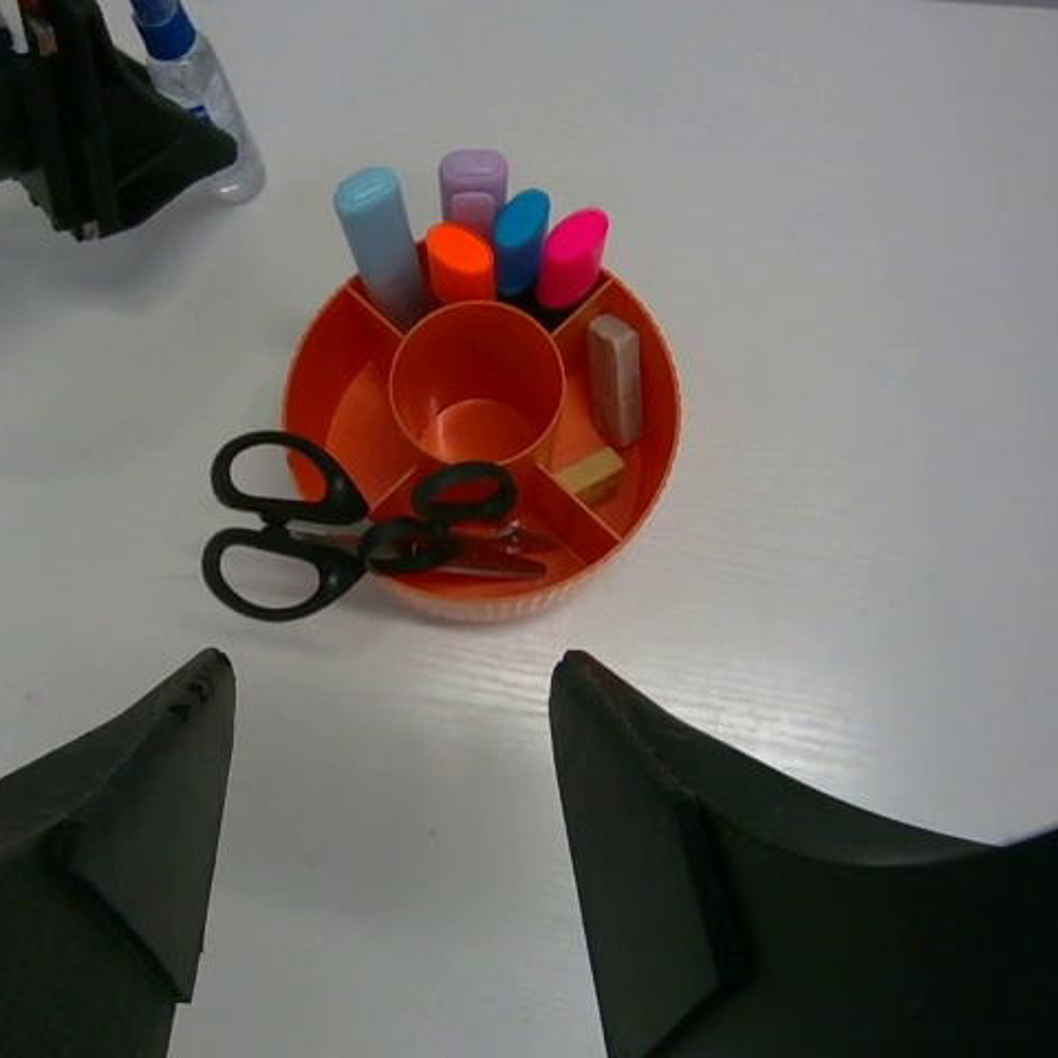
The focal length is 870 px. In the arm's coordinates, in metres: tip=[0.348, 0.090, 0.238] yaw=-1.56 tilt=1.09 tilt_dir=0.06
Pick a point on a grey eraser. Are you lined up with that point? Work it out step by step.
Grey eraser: at (616, 351)
Spot straight below the gripper: (458, 721)
Offset right in the image ~ 0.068 m
Offset up in the image ~ 0.133 m
Image right, in the arm's axes = (cos(yaw), sin(yaw)) = (cos(-1.56), sin(-1.56)) = (0.011, -1.000)
Image up, in the arm's axes = (-sin(yaw), cos(yaw)) = (1.000, 0.011)
Move = offset right * image right + offset up * image up = 0.068 * (0.011, -1.000) + 0.133 * (1.000, 0.011) = (0.134, -0.067) m
Goal = tip + move = (0.348, 0.090) + (0.134, -0.067) = (0.482, 0.023) m
Distance to move = sqrt(0.134**2 + (-0.067)**2) = 0.150 m
Lined up (within 0.02 m)? 0.150 >= 0.02, so no
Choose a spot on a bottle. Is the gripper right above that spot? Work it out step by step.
Bottle: at (184, 67)
Spot straight below the gripper: (458, 721)
Offset right in the image ~ -0.105 m
Offset up in the image ~ 0.272 m
Image right, in the arm's axes = (cos(yaw), sin(yaw)) = (cos(-1.56), sin(-1.56)) = (0.011, -1.000)
Image up, in the arm's axes = (-sin(yaw), cos(yaw)) = (1.000, 0.011)
Move = offset right * image right + offset up * image up = -0.105 * (0.011, -1.000) + 0.272 * (1.000, 0.011) = (0.271, 0.108) m
Goal = tip + move = (0.348, 0.090) + (0.271, 0.108) = (0.619, 0.198) m
Distance to move = sqrt(0.271**2 + 0.108**2) = 0.292 m
Lined up (within 0.02 m)? 0.292 >= 0.02, so no
